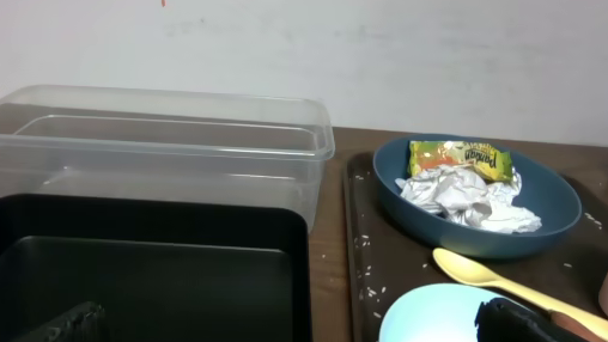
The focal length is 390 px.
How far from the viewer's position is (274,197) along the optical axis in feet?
1.126

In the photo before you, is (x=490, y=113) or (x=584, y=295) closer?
(x=584, y=295)

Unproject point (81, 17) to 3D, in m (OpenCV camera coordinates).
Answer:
(-0.315, -0.218, 0.543)

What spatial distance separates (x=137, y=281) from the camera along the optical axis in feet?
1.000

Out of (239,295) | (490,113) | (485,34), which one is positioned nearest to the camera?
(239,295)

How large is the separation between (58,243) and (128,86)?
0.325 metres

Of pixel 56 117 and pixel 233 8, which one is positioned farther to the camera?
pixel 233 8

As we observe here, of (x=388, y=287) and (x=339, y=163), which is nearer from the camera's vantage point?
(x=388, y=287)

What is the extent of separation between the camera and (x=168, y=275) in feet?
1.027

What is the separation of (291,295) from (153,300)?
4.18 inches

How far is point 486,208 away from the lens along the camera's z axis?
0.389 metres

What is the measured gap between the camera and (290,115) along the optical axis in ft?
1.382

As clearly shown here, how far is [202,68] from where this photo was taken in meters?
0.578

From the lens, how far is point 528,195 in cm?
44.0

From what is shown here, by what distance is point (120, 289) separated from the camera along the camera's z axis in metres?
0.295

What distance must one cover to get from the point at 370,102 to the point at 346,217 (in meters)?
0.261

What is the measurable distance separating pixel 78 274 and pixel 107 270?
0.072ft

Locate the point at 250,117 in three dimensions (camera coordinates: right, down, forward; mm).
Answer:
(-58, -57, 422)

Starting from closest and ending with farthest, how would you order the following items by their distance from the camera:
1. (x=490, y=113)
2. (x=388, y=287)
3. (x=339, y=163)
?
(x=388, y=287) → (x=339, y=163) → (x=490, y=113)

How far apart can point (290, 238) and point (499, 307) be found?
263 millimetres

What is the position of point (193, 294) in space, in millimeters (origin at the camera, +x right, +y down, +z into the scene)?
(-87, 97, 298)

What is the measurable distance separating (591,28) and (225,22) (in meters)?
0.506

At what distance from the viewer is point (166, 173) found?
32.8 centimetres
